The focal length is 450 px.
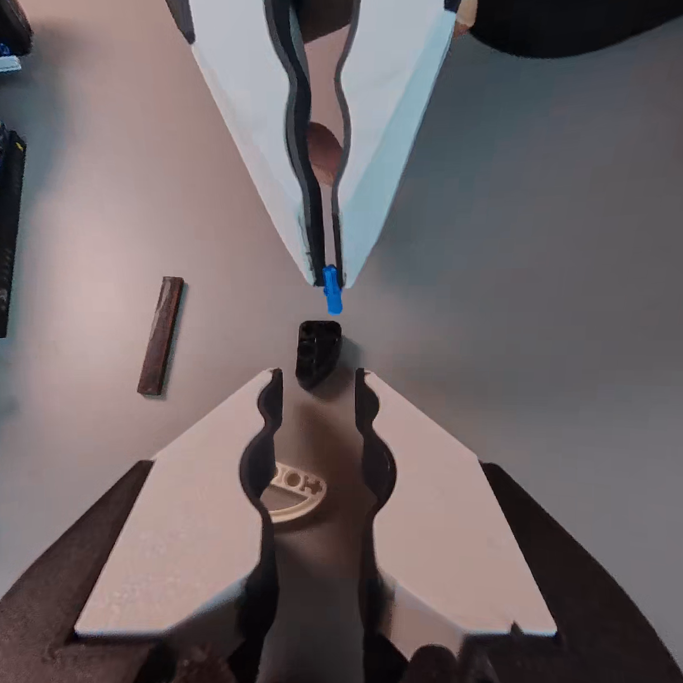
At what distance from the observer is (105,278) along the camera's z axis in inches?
7.23

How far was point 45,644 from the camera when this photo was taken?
0.053 metres

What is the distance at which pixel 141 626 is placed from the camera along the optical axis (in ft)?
0.184

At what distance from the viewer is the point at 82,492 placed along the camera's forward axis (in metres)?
0.146

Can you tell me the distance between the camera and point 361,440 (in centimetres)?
15.3

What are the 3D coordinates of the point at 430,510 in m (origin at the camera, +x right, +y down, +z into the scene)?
(0.016, 0.032, 0.080)

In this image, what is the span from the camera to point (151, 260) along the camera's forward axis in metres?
0.187

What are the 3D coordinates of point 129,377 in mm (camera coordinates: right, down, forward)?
(-81, 15, 165)

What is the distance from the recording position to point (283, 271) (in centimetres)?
18.3

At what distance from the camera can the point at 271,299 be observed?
17.8cm

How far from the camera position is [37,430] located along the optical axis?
156 millimetres

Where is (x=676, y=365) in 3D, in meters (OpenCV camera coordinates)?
(0.114, 0.011, 0.162)

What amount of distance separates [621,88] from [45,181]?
24.9 centimetres
